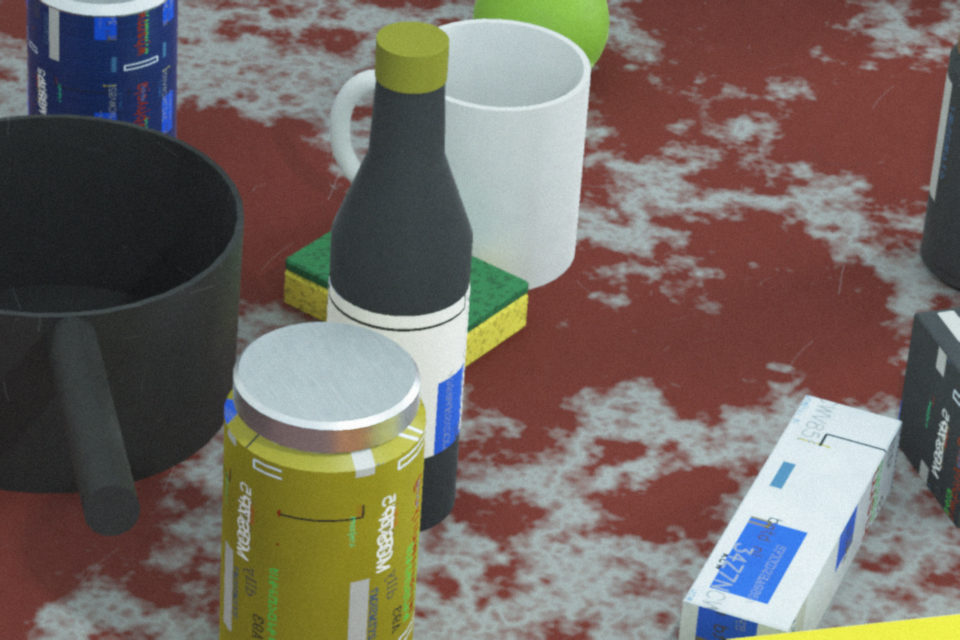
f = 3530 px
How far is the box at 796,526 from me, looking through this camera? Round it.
In camera coordinates, the box at 796,526 has a depth of 1.5 metres.
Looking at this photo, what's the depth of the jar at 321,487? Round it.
Relative to the camera, the jar at 321,487 sits at a depth of 1.4 metres.
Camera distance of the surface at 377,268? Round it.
The surface at 377,268 appears at a camera distance of 1.5 metres.
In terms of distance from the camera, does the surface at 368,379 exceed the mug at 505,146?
Nope
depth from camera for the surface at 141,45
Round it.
The estimated depth of the surface at 141,45 from the camera is 1.7 metres.
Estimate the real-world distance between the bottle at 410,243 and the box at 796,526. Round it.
The Euclidean distance from the bottle at 410,243 to the box at 796,526 measures 0.2 metres.
